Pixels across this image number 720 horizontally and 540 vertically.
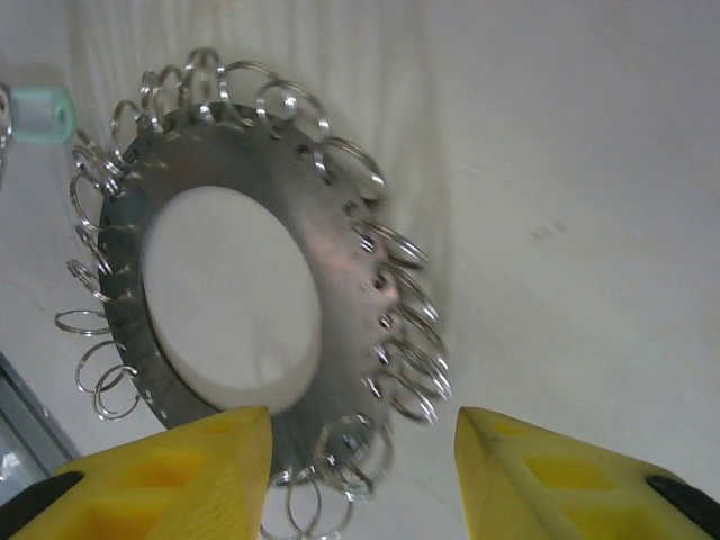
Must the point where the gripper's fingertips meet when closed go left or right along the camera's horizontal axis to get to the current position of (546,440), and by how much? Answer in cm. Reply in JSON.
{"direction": "right", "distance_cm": 3.1}

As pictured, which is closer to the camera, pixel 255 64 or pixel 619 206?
pixel 619 206

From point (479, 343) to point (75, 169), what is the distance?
0.179 meters

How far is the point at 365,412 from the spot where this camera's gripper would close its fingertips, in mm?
48

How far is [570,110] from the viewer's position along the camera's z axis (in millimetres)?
100

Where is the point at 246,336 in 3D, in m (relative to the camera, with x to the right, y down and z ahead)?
(-0.040, 0.024, 0.159)

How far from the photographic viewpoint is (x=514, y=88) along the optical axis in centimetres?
10.5

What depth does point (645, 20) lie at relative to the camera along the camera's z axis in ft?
0.299

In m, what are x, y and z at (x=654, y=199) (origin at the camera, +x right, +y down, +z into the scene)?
(0.065, -0.015, 0.096)

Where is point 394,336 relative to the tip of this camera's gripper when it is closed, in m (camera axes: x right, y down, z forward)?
(0.009, -0.014, 0.038)

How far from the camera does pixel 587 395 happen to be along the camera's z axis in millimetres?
110

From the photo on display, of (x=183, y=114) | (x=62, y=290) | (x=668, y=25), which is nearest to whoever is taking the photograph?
(x=668, y=25)

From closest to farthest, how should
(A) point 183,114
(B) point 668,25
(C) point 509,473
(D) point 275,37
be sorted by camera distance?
(C) point 509,473 → (B) point 668,25 → (D) point 275,37 → (A) point 183,114

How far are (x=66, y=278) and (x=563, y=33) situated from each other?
219 millimetres

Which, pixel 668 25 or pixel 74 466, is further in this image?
pixel 668 25

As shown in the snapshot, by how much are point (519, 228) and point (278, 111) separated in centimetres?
7.9

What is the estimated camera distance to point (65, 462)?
24.0 cm

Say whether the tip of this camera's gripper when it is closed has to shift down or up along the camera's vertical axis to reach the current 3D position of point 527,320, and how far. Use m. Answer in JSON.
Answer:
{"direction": "up", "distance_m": 0.021}

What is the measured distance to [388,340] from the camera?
13.3cm

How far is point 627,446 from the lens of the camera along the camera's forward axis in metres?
0.108

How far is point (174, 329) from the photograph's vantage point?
0.176 metres

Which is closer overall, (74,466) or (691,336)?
(74,466)

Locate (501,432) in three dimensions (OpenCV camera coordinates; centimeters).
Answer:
(2.5, 2.9, 7.8)

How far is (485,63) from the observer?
0.107 m

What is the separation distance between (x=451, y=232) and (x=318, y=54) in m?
0.064

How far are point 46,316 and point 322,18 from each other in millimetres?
198

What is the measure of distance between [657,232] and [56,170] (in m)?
0.224
